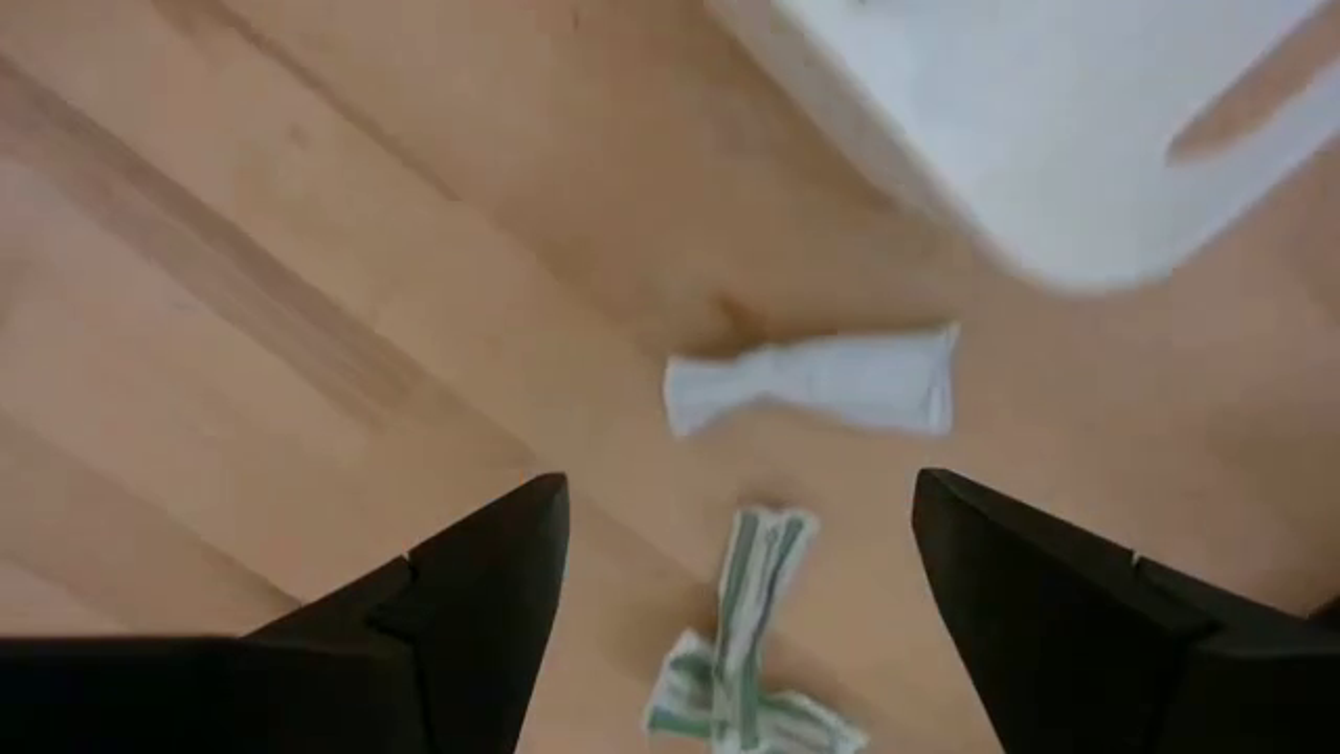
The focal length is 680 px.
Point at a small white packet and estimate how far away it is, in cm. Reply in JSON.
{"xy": [813, 386], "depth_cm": 19.7}
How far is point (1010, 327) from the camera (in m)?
0.197
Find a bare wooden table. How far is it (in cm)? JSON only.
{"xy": [275, 315], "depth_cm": 18.9}
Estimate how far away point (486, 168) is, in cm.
17.9
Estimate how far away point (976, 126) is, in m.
0.179
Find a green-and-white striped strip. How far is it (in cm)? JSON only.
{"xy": [748, 641], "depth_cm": 21.7}
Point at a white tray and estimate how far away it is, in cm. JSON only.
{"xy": [1029, 126], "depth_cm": 17.8}
